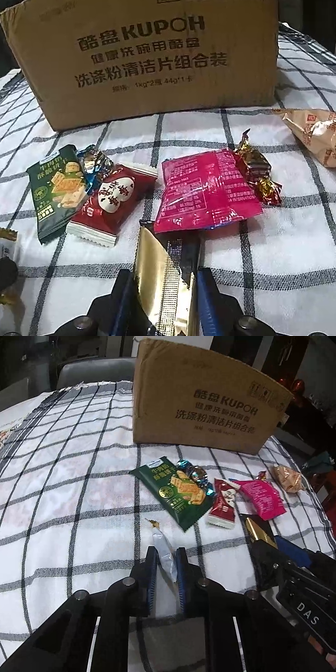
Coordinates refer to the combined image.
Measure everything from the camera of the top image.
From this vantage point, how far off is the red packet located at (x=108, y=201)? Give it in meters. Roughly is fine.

0.15 m.

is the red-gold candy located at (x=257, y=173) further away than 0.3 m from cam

No.

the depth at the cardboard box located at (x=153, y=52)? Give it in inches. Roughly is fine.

8 in.

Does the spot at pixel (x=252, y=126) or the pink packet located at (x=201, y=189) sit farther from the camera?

The spot at pixel (x=252, y=126).

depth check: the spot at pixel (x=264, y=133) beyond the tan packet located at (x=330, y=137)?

Yes.

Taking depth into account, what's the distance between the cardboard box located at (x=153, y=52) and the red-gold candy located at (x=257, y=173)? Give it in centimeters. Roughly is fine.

13 cm.

